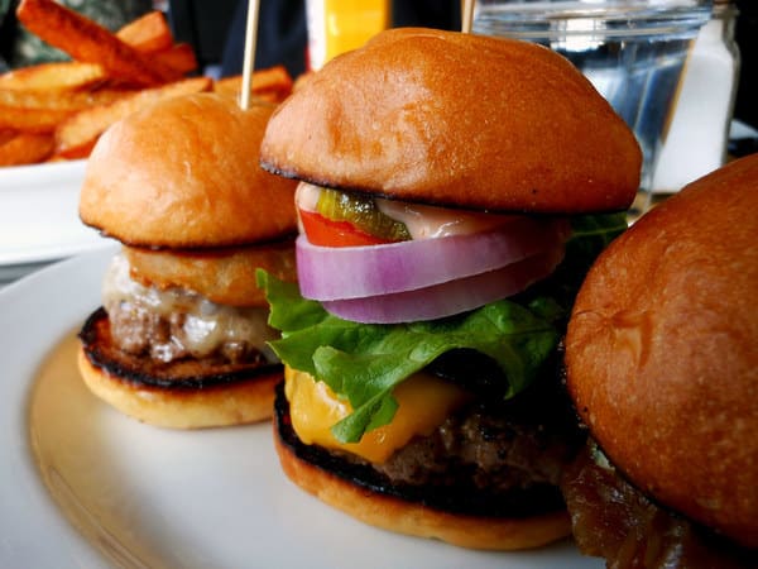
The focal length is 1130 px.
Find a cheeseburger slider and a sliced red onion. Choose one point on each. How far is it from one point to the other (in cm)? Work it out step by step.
Cheeseburger slider: pixel (439, 280), depth ≈ 22.8 cm
Sliced red onion: pixel (420, 259), depth ≈ 22.8 cm
Difference across the image ≈ 0.6 cm
Depth difference = 22.8 - 22.8 = 0.0 cm
Distance = √(difference across the image² + depth difference²) = √(0.6² + 0.0²) = 0.6 cm
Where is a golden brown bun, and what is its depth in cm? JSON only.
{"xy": [457, 127], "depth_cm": 21.8}
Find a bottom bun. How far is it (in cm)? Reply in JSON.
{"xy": [411, 511], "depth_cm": 24.3}
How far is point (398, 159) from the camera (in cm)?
21.8
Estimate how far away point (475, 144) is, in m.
0.217
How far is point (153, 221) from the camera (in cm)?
27.7
